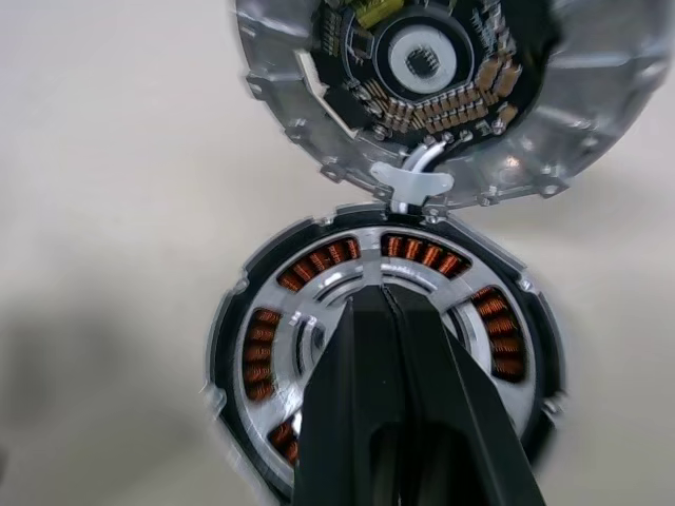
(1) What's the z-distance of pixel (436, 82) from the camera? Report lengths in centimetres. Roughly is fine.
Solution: Around 10 centimetres.
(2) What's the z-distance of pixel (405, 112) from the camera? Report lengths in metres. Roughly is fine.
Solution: Around 0.11 metres.
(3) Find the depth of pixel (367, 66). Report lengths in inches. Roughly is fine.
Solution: Around 4 inches.
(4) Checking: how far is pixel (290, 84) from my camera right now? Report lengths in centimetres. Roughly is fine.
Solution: Around 11 centimetres.
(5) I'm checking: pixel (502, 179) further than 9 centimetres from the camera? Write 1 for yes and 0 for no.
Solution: 1
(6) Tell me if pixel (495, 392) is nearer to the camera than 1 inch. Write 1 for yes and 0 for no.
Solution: 0
